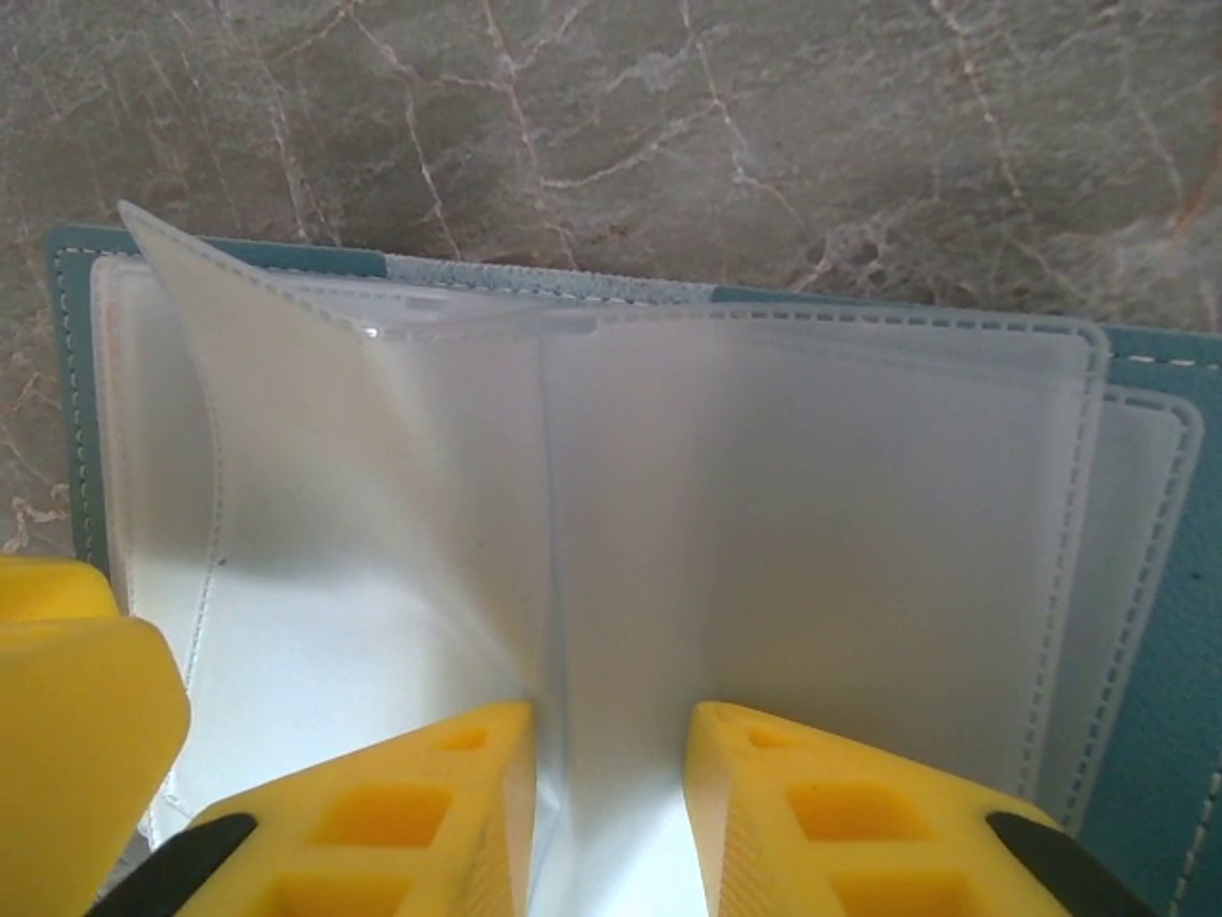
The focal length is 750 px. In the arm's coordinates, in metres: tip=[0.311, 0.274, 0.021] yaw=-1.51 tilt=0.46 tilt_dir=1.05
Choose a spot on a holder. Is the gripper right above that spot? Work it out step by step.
Holder: at (1165, 363)
Spot straight below the gripper: (621, 733)
Error right in the picture ≈ 0.052 m
Error up in the picture ≈ 0.048 m
Picture right, in the arm's axes = (cos(yaw), sin(yaw)) = (cos(-1.51), sin(-1.51)) = (0.061, -0.998)
Picture up, in the arm's axes = (-sin(yaw), cos(yaw)) = (0.998, 0.061)
Move = error right × picture right + error up × picture up = 0.052 × (0.061, -0.998) + 0.048 × (0.998, 0.061) = (0.051, -0.049) m
Goal = tip + move = (0.311, 0.274) + (0.051, -0.049) = (0.362, 0.225) m
Length of the move = √(0.051² + (-0.049)²) = 0.071 m
Lined up (within 0.02 m)? 0.071 ≥ 0.02, so no
